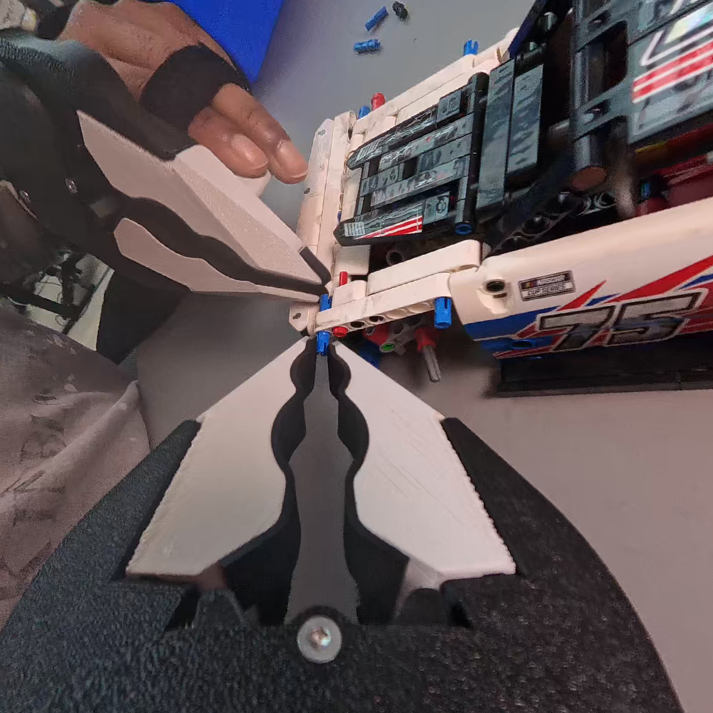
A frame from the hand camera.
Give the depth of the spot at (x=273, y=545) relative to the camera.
6.6 centimetres

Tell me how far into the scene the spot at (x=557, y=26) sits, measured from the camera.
12.3 centimetres

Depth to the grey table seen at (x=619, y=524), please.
11.7 centimetres

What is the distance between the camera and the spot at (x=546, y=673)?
4.8 centimetres

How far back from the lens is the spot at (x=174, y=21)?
17.8 centimetres

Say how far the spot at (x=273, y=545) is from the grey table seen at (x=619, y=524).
10.3 centimetres

